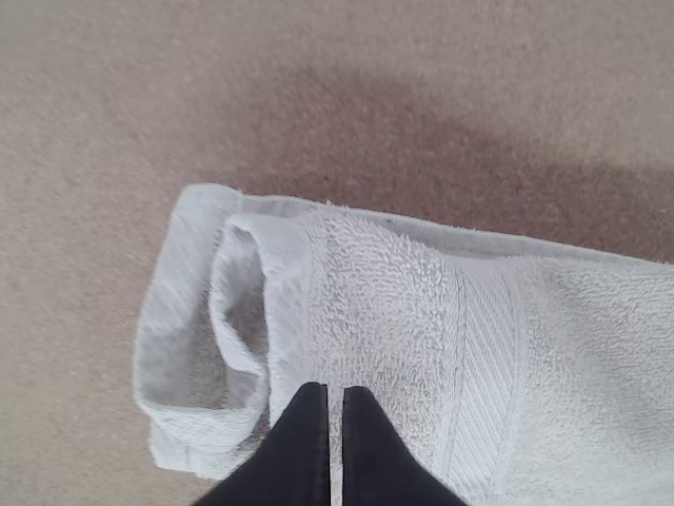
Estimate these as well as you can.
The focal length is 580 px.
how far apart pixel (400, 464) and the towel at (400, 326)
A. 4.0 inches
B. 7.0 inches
A
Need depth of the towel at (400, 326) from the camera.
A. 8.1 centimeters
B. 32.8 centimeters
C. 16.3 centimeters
C
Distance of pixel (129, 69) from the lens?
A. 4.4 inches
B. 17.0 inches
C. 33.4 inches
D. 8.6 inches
D
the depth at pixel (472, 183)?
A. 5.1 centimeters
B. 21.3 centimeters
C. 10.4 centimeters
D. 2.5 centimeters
B
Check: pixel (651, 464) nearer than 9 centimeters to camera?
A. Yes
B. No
B
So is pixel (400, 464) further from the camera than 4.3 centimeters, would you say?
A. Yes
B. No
A
